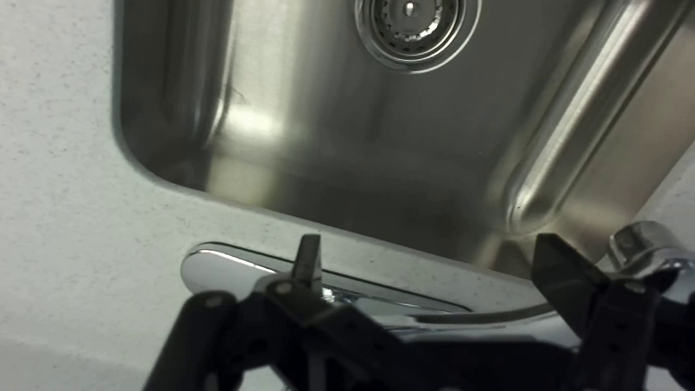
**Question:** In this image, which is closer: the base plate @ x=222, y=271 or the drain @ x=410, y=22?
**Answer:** The base plate.

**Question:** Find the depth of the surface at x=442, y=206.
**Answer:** Maybe 17.3 inches.

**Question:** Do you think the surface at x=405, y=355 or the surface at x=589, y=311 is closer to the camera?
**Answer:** The surface at x=405, y=355 sits closer.

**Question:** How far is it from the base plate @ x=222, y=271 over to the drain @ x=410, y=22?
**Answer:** roughly 11.3 inches

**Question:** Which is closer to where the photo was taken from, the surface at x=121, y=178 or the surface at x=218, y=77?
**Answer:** That would be the surface at x=121, y=178.

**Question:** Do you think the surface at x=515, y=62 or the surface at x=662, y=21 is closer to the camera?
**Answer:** The surface at x=662, y=21, by the look of it.

